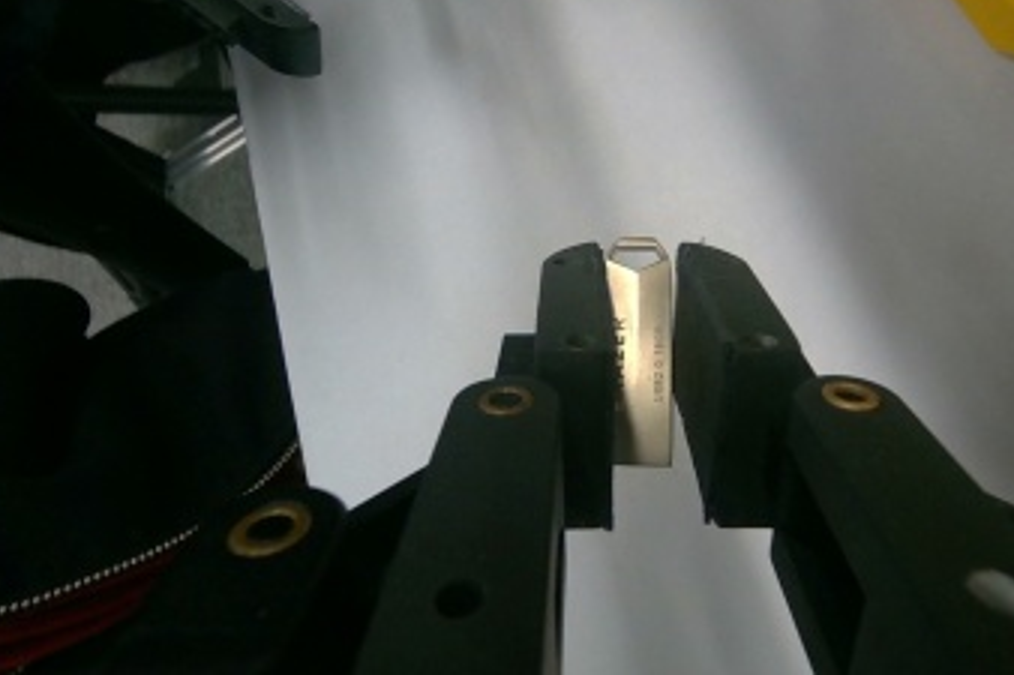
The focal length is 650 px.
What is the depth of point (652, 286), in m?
0.10
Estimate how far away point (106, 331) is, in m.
0.33
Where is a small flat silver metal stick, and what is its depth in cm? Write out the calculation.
Position in the image: (646, 367)
Endpoints: (639, 238), (639, 463)
Size in pixels = 463 - 238 = 225 px
Physical size ~ 3.4 cm
Depth = focal length * physical size / size in pixels = 650 * 3.4 / 225 = 9.8 cm
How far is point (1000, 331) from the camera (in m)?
0.17
